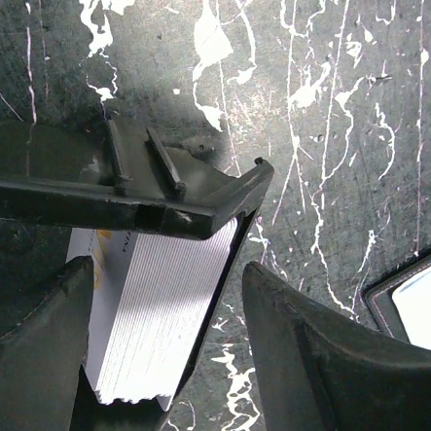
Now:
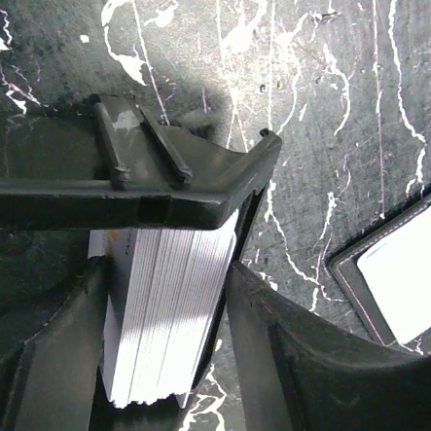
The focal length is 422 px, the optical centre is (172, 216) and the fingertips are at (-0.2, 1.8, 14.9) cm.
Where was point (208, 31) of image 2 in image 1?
[279, 89]
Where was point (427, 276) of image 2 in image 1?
out of view
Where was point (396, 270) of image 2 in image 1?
[429, 304]
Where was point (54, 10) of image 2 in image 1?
[155, 67]
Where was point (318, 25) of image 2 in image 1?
[372, 86]
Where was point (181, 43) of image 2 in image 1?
[255, 97]
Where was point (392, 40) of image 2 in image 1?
out of view
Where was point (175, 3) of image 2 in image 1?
[254, 65]
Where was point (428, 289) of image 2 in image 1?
out of view
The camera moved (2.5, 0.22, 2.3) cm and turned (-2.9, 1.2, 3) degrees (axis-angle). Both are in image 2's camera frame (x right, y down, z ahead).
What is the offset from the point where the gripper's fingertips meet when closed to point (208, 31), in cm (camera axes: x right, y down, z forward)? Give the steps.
Match in image 1: (279, 89)
Lens distortion: small
With the camera's turn undone = (279, 89) rotated by (2.9, -1.2, -3) degrees = (264, 61)
Parallax in x = 264 − 208 = 56 px
Pixels from centre = 264 − 172 = 92 px
Depth = (focal length × move right − pixels from centre × move ahead) ÷ parallax = (422 × 2.5 − 92 × 2.3) ÷ 56 = (1055 − 211.6) ÷ 56 = 843.4 ÷ 56 = 15.1 cm
Right of the camera = (x − centre x) × depth ÷ focal length = (208 − 172) × 15.1 ÷ 422 = 1.3 cm
Down from the camera = (y − centre y) × depth ÷ focal length = (31 − 216) × 15.1 ÷ 422 = -6.6 cm
Offset = (right, down, depth) − fingertips = (1.3, -6.6, 15.1) − (-0.2, 1.8, 14.9) = (1.5, -8.4, 0.2) cm
Would closing now pinch that exact spot? no
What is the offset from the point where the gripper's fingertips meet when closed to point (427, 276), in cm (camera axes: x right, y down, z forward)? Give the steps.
Match in image 1: out of view, so can't triangulate
Estimated depth ≈ 23.9 cm
Right of the camera ≈ 14.6 cm
Down from the camera ≈ 3.5 cm
Offset = (right, down, depth) − fingertips = (14.6, 3.5, 23.9) − (-0.2, 1.8, 14.9) = (14.8, 1.7, 9.0) cm
Would closing now pinch that exact spot? no
